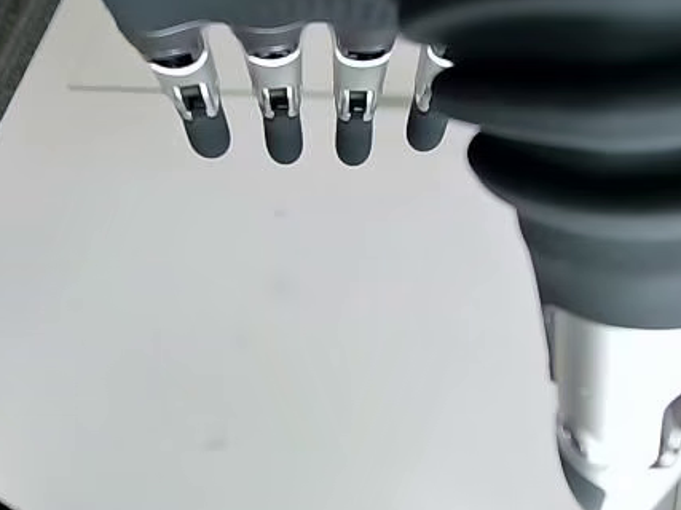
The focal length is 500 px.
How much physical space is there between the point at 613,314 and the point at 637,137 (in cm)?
2.4

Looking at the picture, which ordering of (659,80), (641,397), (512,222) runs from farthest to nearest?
1. (512,222)
2. (641,397)
3. (659,80)

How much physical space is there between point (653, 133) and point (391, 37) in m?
0.07

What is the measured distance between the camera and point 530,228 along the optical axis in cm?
6.6

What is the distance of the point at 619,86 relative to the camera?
48mm

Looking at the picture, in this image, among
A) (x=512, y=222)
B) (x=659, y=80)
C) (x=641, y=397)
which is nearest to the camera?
(x=659, y=80)

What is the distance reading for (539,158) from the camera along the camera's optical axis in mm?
60

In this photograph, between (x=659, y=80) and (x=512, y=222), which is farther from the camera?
(x=512, y=222)

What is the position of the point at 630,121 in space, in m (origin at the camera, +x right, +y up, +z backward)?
(0.029, 0.013, -0.048)

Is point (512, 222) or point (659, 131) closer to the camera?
point (659, 131)

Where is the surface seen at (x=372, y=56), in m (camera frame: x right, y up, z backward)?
(0.008, 0.051, -0.126)

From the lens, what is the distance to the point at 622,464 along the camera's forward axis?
7.5cm

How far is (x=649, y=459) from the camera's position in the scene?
74 millimetres

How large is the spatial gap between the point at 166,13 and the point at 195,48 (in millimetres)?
45

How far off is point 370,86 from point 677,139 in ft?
0.34

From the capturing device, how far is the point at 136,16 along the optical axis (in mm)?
83

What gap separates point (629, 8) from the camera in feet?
0.15

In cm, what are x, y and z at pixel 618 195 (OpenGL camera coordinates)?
(3.1, 0.7, -5.4)

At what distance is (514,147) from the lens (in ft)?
0.21

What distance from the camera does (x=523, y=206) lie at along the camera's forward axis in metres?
0.06

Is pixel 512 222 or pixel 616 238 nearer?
pixel 616 238

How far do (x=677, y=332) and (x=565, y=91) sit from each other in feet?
0.11
